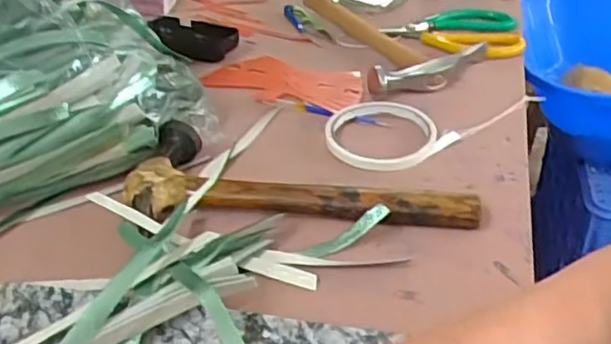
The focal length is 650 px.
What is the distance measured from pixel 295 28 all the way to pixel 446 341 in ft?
1.861

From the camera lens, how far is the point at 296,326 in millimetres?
338

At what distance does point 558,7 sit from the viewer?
1.280m

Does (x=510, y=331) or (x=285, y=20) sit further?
(x=285, y=20)

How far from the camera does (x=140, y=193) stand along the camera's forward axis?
0.434 m

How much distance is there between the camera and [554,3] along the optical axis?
127.9 centimetres

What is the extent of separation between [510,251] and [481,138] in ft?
0.459

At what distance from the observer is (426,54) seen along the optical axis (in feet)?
2.189

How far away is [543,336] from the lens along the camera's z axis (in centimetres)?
20.7

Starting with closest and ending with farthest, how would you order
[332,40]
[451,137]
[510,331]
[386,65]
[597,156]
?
[510,331]
[451,137]
[386,65]
[332,40]
[597,156]

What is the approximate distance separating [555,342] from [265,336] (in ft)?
0.544

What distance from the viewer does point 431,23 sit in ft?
2.356

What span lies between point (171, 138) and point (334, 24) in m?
0.304

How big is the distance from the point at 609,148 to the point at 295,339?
0.864 meters

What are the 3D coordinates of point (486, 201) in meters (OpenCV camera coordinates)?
(0.128, 0.021, 0.455)

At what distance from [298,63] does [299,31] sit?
0.079 meters

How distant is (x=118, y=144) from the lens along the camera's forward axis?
0.458m

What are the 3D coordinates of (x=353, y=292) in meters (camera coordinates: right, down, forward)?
(0.028, 0.071, 0.383)

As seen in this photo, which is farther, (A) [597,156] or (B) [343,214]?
(A) [597,156]

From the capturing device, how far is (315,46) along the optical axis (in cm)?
69.6

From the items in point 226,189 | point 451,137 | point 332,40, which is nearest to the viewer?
point 226,189

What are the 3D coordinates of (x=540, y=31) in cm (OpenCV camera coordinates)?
(47.6, -28.4, 131.1)

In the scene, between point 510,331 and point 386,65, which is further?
point 386,65
